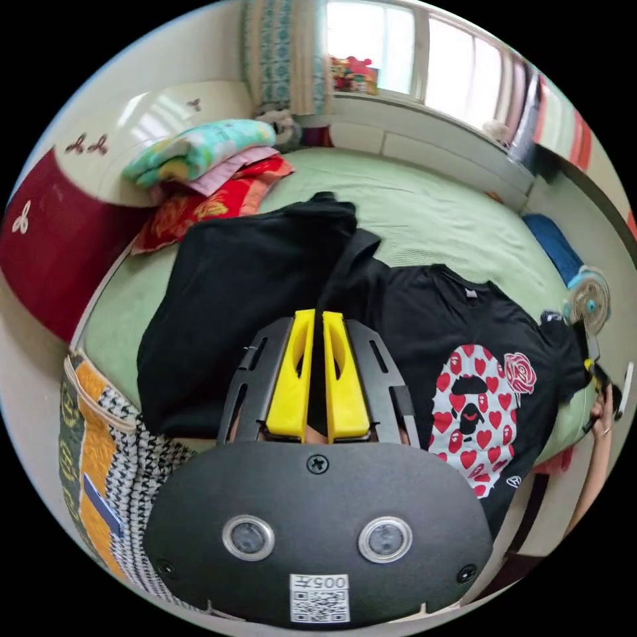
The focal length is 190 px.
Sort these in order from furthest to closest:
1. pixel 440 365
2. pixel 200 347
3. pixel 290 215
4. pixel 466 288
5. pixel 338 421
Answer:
pixel 466 288, pixel 440 365, pixel 290 215, pixel 200 347, pixel 338 421

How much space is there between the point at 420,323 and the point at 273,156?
0.86 m

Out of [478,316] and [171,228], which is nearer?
[478,316]

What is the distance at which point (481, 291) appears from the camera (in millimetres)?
373

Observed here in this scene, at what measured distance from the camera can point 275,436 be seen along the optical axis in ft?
0.20

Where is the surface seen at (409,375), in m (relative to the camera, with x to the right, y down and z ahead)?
(0.148, 0.089, 0.289)

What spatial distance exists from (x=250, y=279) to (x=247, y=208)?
1.344 ft

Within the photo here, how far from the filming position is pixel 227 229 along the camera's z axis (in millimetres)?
228

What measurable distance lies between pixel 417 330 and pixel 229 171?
0.69m

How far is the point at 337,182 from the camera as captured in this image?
2.091 feet

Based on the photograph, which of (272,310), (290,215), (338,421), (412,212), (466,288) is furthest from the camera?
(412,212)

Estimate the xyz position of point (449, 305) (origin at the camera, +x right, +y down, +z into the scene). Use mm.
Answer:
(281, -37, 353)

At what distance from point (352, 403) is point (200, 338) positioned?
16.0cm

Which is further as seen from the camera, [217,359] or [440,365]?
[440,365]

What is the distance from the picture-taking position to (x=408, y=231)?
46.5 cm

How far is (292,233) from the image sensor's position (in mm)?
235

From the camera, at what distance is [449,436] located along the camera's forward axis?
0.24 meters

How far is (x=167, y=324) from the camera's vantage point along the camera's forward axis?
0.15 meters

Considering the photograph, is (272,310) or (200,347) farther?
(272,310)

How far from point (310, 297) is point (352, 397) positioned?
0.16 meters

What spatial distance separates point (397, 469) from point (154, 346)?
0.21 metres

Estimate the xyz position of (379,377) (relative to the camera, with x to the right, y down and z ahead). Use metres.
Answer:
(0.026, 0.025, 0.080)

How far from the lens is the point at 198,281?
184 mm
